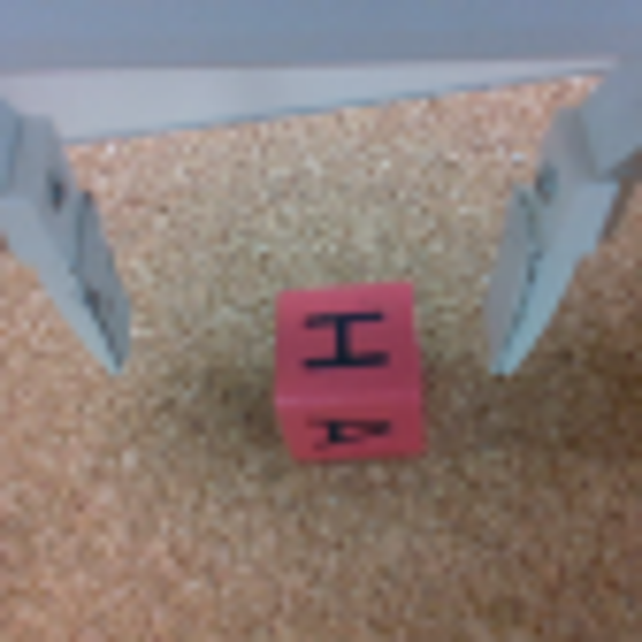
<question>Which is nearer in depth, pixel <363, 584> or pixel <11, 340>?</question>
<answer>Pixel <363, 584></answer>
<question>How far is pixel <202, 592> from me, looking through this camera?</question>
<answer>202 millimeters</answer>
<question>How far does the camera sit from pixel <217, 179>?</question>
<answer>283 millimeters</answer>
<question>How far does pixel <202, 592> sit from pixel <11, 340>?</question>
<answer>105 millimeters</answer>
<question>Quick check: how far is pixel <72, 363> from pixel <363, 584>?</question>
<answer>111 millimeters</answer>
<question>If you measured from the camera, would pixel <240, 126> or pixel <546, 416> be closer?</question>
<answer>Pixel <546, 416></answer>
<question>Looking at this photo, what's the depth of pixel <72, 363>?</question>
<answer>246 millimeters</answer>
